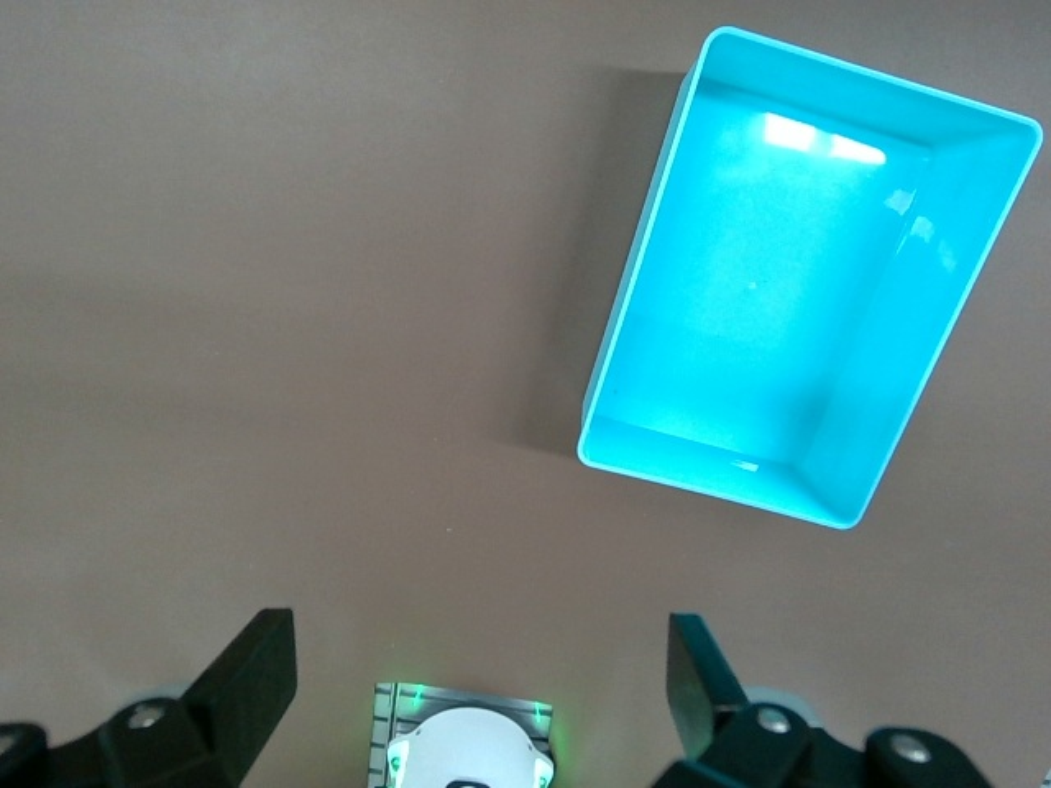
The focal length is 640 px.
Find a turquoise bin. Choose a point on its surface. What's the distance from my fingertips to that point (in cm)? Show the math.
Where the fingertips would meet: at (487, 627), depth ≈ 16.4 cm
Turquoise bin: at (633, 352), depth ≈ 57.5 cm
Ahead = object depth - fingertip depth = 57.5 - 16.4 = 41.1 cm
Right of the fingertips ≈ 10.4 cm
Down from the fingertips ≈ -10.0 cm
Total distance = sqrt(ahead^2 + right^2 + down^2) = sqrt(41.1^2 + 10.4^2 + (-10.0)^2) = 43.6 cm
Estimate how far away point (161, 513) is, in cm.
62.9
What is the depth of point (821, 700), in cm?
68.7
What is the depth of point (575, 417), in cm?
59.5
